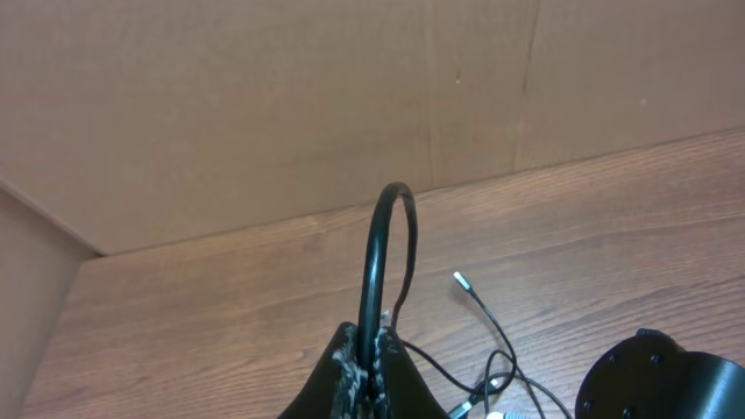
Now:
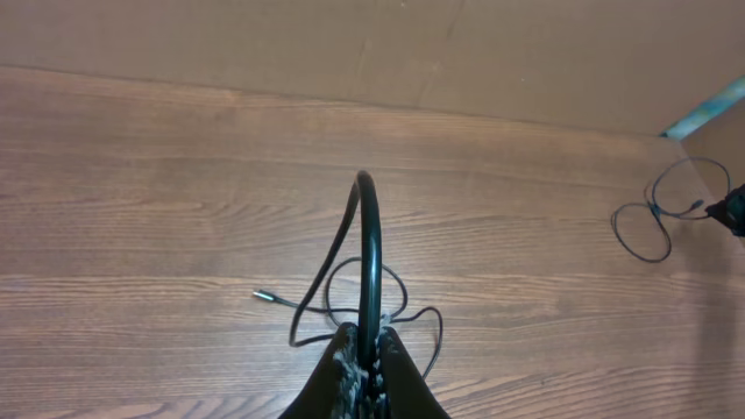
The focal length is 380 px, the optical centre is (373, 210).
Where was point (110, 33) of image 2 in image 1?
[200, 202]
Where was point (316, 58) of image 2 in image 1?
[384, 162]
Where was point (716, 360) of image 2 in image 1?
out of view
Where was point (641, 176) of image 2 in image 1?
out of view
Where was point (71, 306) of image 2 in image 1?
out of view
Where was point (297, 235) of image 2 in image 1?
hidden
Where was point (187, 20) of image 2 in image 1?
[256, 171]
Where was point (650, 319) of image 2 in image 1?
out of view
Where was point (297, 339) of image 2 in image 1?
out of view
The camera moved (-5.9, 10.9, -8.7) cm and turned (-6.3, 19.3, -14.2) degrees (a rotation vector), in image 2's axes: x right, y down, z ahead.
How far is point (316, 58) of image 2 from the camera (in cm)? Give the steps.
In image 1: (384, 162)
Lens distortion: small
Corrected for the turn = (384, 162) rotated by (6.3, -19.3, 14.2) degrees = (270, 104)
Disparity in x = 270 − 316 = -46 px
Pixels from centre = 270 − 373 = -103 px
Depth = (focal length × move right − pixels from centre × move ahead) / disparity = (380 × (-5.9) − (-103) × (-8.7)) / (-46) = (-2242 − 896.1) / (-46) = -3138.1 / (-46) = 68.2 cm
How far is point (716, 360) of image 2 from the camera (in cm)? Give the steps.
In image 1: out of view, so can't triangulate
Estimated depth ≈ 68.0 cm
